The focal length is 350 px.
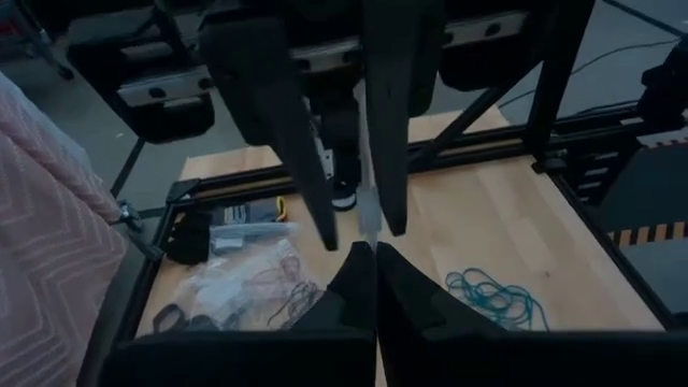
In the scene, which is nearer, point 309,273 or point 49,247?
point 309,273

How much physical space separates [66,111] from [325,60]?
3788 millimetres

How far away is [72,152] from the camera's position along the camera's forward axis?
1288mm

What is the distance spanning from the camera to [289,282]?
1.773ft

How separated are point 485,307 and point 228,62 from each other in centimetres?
46.9

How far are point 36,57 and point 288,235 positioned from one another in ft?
16.344

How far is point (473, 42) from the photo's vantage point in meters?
0.149

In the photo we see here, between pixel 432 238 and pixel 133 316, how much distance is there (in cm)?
49.0

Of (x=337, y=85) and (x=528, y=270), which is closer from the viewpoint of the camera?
(x=337, y=85)

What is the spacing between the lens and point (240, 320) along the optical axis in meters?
0.509

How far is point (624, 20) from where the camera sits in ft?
8.585

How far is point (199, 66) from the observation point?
140mm

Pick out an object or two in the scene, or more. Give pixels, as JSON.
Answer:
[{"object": "pale strip", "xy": [372, 234]}]

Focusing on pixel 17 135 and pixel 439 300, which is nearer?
pixel 439 300

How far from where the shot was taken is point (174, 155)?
7.347 feet

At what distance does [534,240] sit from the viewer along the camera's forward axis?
539 millimetres

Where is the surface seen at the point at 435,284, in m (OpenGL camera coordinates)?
(0.019, -0.019, -0.075)

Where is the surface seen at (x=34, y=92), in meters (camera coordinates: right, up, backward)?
(-3.016, 1.004, -3.337)
